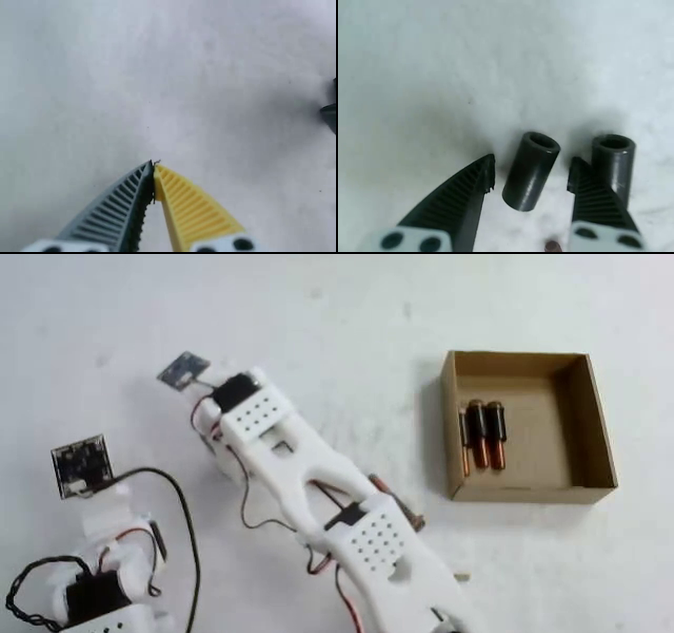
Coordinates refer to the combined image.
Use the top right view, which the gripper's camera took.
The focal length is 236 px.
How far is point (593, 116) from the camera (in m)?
0.116
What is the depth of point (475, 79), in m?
0.111
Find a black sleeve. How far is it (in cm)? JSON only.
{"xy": [530, 182], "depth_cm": 11.5}
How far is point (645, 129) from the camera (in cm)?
11.8
